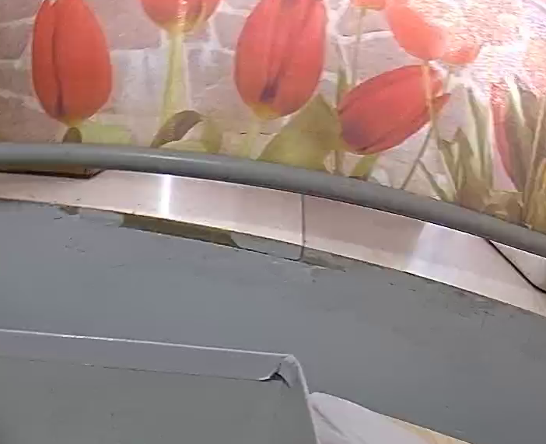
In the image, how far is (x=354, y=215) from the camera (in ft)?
1.53

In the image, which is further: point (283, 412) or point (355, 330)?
point (355, 330)

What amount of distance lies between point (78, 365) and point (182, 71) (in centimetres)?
20.9

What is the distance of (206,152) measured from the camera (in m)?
0.34

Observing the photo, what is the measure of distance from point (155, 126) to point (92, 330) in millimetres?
193

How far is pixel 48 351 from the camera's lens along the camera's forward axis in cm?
21.8

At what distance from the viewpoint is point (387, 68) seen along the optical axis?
0.32 m

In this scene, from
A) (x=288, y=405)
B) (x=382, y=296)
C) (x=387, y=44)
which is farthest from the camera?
(x=382, y=296)

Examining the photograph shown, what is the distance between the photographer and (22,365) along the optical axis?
0.715ft

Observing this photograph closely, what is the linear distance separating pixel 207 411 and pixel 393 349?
0.20m

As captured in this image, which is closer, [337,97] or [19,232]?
[337,97]

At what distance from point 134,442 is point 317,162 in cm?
22.8

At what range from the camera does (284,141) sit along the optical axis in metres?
0.34

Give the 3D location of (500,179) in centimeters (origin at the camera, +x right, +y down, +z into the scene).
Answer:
(18.2, -4.5, 35.4)

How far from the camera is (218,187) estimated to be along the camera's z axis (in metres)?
0.46

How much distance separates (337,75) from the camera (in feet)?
1.07

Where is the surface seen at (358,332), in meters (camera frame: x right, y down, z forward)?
(0.071, 0.086, 0.379)

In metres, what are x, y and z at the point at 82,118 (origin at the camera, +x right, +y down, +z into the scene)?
(-0.133, -0.082, 0.327)

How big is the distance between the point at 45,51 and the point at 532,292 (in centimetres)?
45.5

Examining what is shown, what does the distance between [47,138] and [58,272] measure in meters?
0.12

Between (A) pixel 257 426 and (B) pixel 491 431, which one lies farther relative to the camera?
(B) pixel 491 431

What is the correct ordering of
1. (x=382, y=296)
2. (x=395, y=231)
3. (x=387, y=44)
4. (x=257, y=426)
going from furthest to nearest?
(x=395, y=231), (x=382, y=296), (x=387, y=44), (x=257, y=426)

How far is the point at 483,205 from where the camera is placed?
1.190 ft
